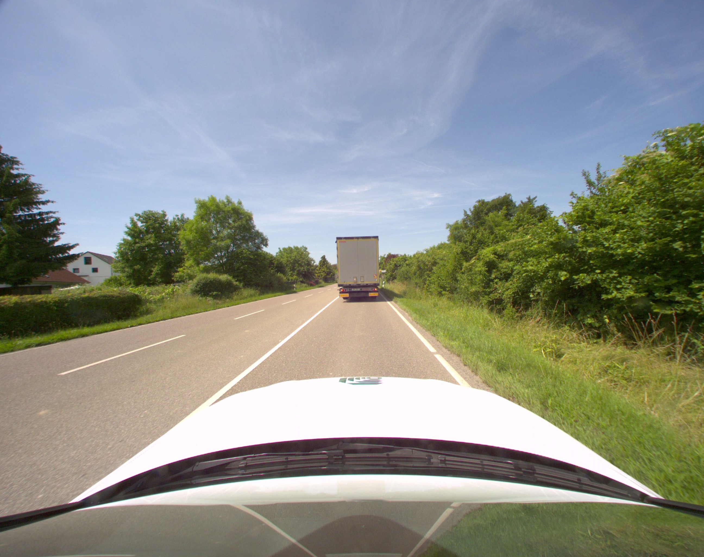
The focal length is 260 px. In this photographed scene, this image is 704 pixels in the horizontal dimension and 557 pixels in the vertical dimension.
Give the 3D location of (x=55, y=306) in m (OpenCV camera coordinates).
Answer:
(-11.85, 1.16, 10.34)

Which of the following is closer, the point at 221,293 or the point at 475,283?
the point at 475,283

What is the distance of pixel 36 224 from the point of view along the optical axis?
25.0m

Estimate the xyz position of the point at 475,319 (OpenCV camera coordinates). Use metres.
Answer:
(4.09, 1.46, 9.12)

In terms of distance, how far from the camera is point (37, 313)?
387 inches

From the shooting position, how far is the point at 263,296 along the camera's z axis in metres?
24.4

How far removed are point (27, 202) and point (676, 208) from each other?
1573 inches

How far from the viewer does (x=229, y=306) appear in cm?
1740

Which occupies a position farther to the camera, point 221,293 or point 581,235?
point 221,293

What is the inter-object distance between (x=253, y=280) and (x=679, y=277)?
2817 centimetres

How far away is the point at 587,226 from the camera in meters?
5.63

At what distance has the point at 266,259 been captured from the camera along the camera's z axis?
2936 centimetres

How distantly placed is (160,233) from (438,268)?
50902 millimetres

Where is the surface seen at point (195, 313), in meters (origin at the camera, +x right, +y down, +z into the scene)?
(-8.57, 1.91, 14.01)

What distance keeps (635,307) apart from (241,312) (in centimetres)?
1388

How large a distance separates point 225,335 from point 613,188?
1115 centimetres

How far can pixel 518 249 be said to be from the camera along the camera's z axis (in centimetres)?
916

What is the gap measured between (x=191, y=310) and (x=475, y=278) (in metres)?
14.5

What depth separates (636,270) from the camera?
214 inches

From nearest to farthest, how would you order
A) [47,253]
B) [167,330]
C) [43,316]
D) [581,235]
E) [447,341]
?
[447,341], [581,235], [167,330], [43,316], [47,253]

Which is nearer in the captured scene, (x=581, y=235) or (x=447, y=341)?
(x=447, y=341)

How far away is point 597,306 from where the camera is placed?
676 cm

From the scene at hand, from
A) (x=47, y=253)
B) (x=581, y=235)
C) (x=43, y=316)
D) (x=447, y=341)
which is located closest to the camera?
(x=447, y=341)
